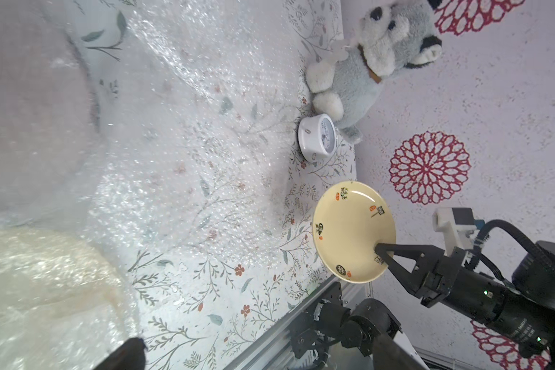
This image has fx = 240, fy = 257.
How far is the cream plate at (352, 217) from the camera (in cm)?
38.7
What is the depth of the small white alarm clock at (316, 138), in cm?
44.0
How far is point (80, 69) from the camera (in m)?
0.23
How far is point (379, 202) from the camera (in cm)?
41.0
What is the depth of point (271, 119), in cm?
41.6
